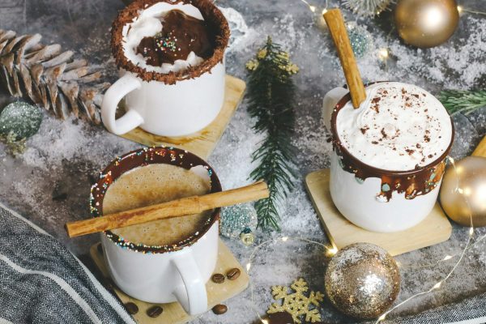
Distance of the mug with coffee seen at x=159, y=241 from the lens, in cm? 73.9cm
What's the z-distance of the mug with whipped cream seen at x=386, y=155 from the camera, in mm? 742mm
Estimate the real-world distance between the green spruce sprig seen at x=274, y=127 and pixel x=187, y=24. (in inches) 4.2in
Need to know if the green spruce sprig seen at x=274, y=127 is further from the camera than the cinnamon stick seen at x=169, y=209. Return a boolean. true
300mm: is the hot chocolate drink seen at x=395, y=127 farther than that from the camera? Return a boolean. true
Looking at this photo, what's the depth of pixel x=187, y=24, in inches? 31.9in
